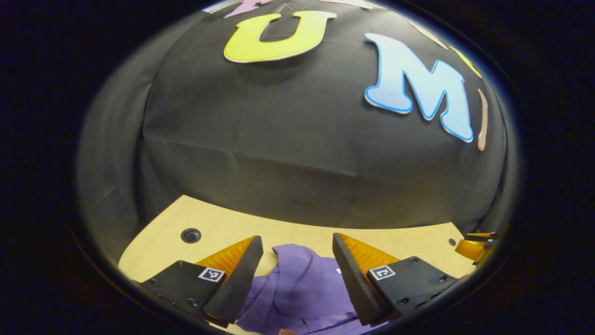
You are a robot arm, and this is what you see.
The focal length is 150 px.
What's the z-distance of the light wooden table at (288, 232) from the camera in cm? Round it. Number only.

36

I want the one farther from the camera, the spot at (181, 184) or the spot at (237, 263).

spot at (181, 184)

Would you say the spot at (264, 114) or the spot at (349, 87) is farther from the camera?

spot at (264, 114)

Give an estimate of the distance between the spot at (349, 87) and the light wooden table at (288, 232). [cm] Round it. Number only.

43

